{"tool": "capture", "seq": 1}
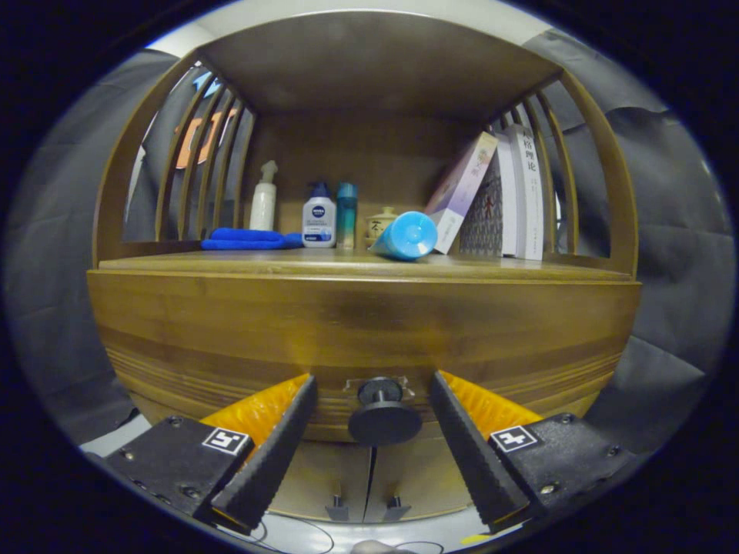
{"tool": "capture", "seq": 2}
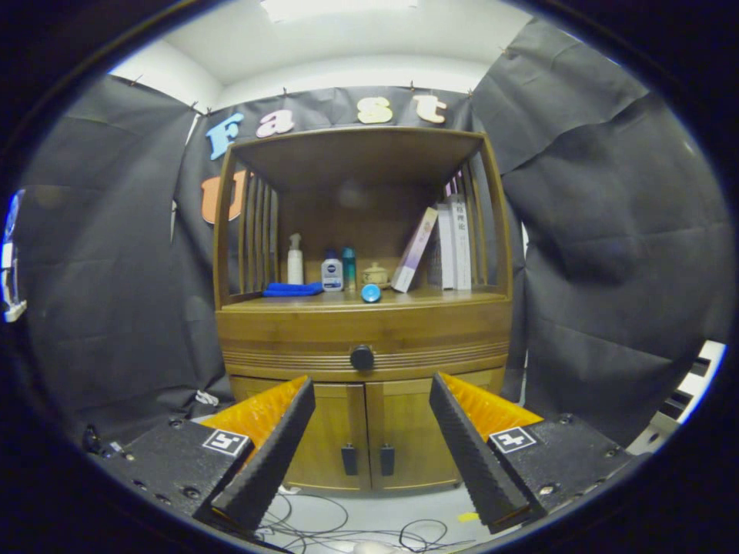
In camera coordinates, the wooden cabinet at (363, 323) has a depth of 40 centimetres.
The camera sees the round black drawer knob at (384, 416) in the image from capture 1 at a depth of 10 centimetres.
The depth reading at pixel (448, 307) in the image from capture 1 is 13 centimetres.
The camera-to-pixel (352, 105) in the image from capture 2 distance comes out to 122 centimetres.
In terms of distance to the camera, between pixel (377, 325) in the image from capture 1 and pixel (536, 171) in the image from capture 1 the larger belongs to pixel (536, 171) in the image from capture 1.
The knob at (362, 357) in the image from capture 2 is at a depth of 36 centimetres.
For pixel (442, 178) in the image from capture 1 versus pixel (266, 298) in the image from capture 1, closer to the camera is pixel (266, 298) in the image from capture 1.
